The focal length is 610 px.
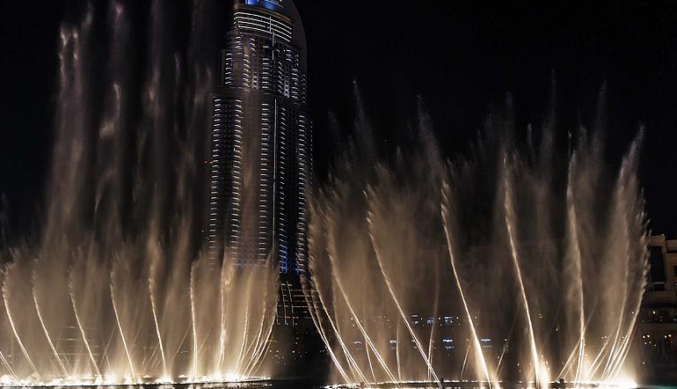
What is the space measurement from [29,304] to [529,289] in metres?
47.7

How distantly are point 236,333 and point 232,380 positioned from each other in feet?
27.1

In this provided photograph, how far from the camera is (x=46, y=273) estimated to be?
49.8 meters

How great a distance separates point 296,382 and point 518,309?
2786 centimetres

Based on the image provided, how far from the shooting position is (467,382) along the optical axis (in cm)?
3912

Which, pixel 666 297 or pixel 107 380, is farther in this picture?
pixel 666 297

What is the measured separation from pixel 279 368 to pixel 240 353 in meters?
19.8

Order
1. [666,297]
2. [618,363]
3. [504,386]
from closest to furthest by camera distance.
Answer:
[504,386], [618,363], [666,297]

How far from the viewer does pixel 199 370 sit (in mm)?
49259

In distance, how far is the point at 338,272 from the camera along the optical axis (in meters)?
49.3

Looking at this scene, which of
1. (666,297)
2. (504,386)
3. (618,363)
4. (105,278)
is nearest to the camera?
(504,386)

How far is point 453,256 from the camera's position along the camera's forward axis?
116 feet

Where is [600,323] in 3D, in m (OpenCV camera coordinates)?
(21.59, 10.61, 49.76)

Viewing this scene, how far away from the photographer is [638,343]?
220 feet

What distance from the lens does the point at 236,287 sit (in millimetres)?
63652

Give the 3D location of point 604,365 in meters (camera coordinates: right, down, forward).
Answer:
(18.86, 12.14, 42.84)

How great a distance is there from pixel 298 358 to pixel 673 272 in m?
50.3

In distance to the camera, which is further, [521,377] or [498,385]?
[521,377]

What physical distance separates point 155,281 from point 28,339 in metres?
11.7

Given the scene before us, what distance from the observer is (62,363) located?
53.1m

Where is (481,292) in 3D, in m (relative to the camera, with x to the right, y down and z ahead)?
(16.36, 11.24, 69.41)

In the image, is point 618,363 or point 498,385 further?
point 618,363

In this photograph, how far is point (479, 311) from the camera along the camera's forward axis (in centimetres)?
6949
